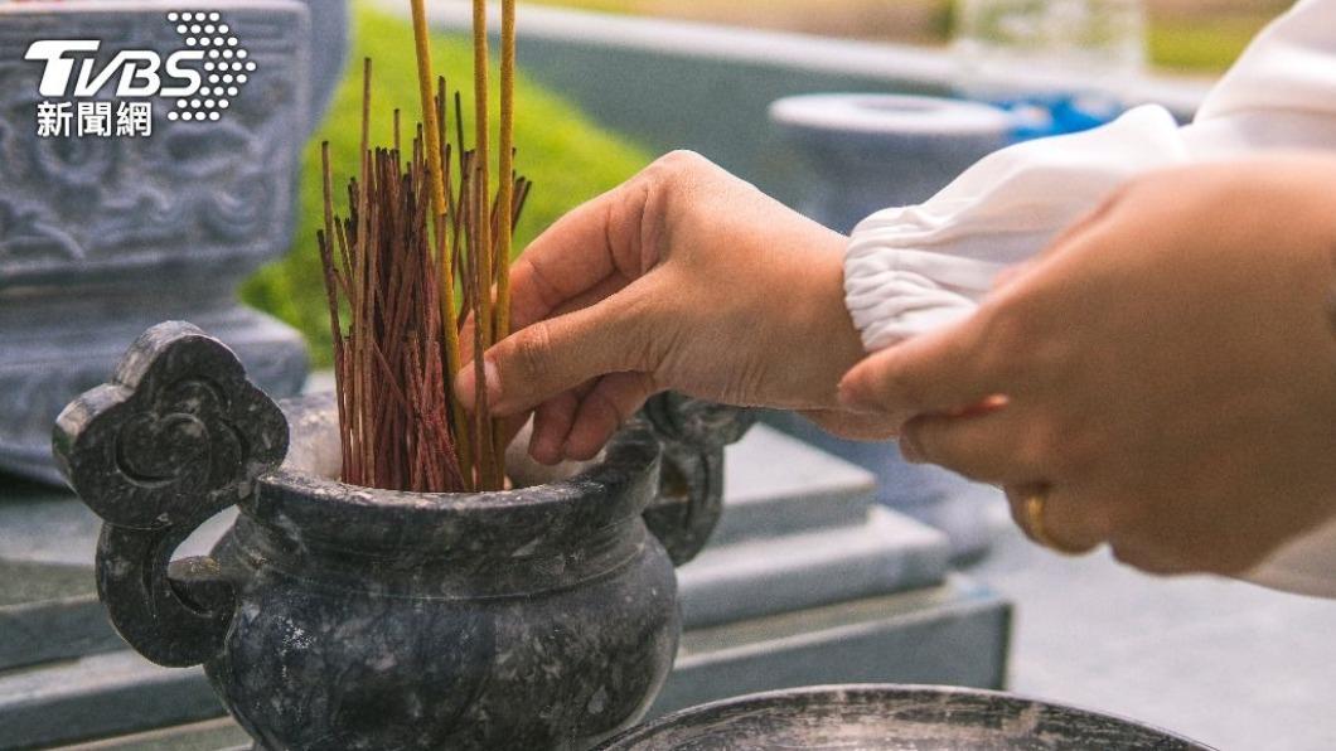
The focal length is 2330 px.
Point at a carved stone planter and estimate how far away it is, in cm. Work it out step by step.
Position in the image: (386, 565)
Opposite edges: (71, 484), (674, 623)
Size in the image = sqrt((674 - 71)^2 + (623 - 484)^2) = 619 px
Real size ≈ 21.1 cm
Depth = focal length * real size / size in the image = 2330 * 21.1 / 619 = 79.4 cm
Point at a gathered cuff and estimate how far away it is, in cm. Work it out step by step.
Position in the image: (908, 286)
Opposite edges: (845, 284), (990, 287)
Size in the image = sqrt((990 - 845)^2 + (287 - 284)^2) = 145 px
Real size ≈ 4.9 cm
Depth = focal length * real size / size in the image = 2330 * 4.9 / 145 = 78.7 cm
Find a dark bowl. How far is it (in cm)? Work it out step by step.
Position in the image: (892, 723)
Opposite edges: (604, 745), (1208, 750)
Size in the image = sqrt((1208 - 604)^2 + (750 - 745)^2) = 604 px
Real size ≈ 21.1 cm
Depth = focal length * real size / size in the image = 2330 * 21.1 / 604 = 81.4 cm
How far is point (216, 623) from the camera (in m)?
0.82
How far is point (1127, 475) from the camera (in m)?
0.69
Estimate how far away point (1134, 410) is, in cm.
68.7
